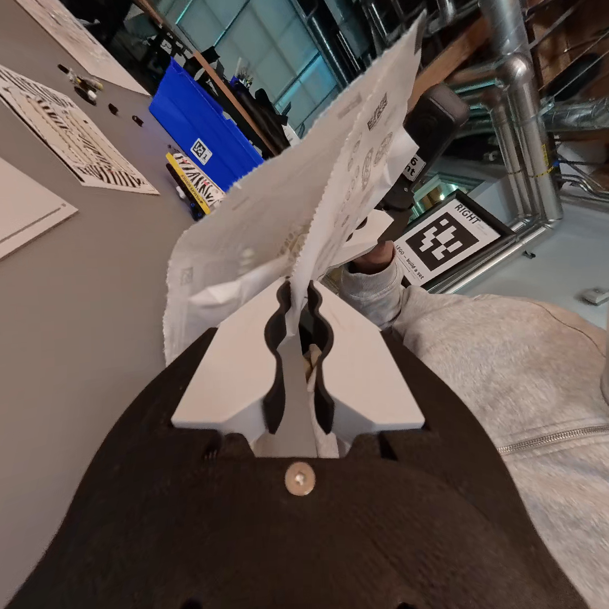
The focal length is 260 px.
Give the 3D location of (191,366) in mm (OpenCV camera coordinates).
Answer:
(-35, 19, 80)

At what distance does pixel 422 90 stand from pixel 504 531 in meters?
3.40

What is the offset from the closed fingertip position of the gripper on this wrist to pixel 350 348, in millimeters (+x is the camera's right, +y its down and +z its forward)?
(16, 29, -66)

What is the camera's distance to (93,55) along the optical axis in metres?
0.46

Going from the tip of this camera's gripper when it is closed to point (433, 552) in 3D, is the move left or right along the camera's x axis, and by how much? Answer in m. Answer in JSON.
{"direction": "right", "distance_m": 0.021}

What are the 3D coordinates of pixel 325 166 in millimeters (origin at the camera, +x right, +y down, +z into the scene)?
(10, -64, 119)

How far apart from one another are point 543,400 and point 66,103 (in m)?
0.62

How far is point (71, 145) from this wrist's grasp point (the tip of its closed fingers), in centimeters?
28.7

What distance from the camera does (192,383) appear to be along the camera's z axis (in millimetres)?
74

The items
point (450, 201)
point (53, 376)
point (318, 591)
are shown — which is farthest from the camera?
point (450, 201)

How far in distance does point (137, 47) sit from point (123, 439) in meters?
5.79

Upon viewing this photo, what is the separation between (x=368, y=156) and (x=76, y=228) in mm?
217

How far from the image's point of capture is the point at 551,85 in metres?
2.31

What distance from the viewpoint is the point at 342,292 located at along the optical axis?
41.3cm

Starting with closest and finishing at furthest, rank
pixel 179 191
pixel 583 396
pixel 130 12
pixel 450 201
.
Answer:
pixel 583 396, pixel 179 191, pixel 450 201, pixel 130 12

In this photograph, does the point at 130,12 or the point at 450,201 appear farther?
the point at 130,12

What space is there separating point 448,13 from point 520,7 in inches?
20.16

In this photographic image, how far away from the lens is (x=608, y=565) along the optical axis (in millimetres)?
195

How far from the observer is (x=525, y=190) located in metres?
2.58

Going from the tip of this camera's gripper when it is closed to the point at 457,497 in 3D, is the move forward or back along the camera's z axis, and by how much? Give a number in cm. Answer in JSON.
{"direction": "back", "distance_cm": 10.5}

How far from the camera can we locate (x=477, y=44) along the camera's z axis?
230.6 cm

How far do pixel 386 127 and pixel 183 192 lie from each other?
328 mm

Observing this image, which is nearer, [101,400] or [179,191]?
[101,400]

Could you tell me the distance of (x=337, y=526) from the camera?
4.4cm

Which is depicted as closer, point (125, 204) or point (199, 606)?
point (199, 606)

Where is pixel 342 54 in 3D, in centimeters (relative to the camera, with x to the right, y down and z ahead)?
(72.3, -472.5, 483.4)

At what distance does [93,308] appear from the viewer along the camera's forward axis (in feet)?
0.54
